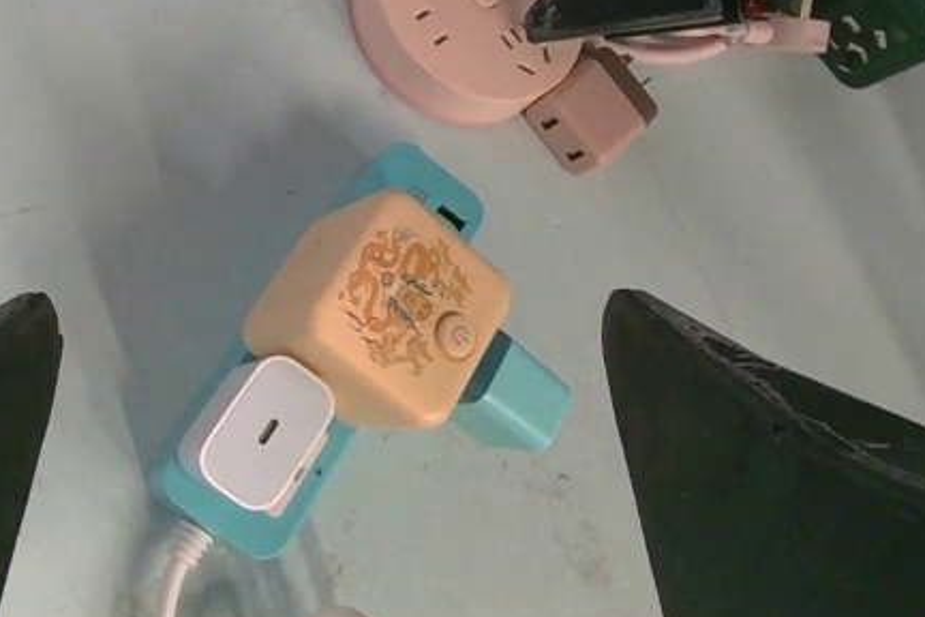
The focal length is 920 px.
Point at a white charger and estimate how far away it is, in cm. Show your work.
Location: (253, 444)
Endpoints: (220, 493), (305, 370)
Span in the image = sqrt((305 - 220)**2 + (493 - 370)**2) = 150 px
True span ~ 4.2 cm
Depth = focal length * true span / span in the image = 920 * 4.2 / 150 = 25.8 cm
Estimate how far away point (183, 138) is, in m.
0.359
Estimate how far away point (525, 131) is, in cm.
41.7
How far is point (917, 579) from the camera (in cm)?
6.9
